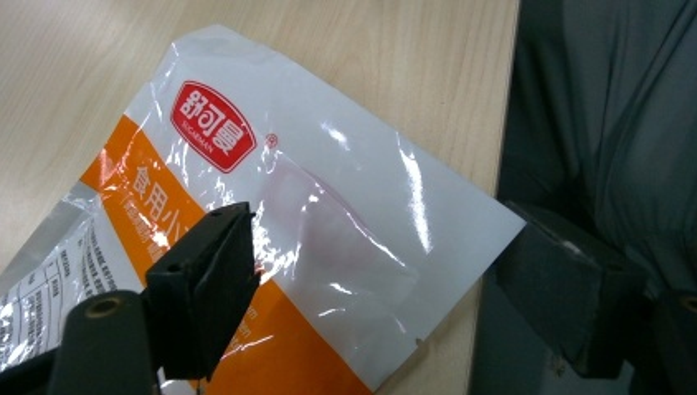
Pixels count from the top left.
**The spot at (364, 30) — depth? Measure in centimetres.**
15.9 centimetres

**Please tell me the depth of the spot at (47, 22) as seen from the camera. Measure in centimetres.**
29.5 centimetres

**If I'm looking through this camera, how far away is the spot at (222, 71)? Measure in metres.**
0.139 metres

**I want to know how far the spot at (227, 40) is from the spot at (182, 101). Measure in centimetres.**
3.2 centimetres

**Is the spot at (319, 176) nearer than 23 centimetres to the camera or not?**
yes

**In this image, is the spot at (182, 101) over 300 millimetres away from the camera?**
no

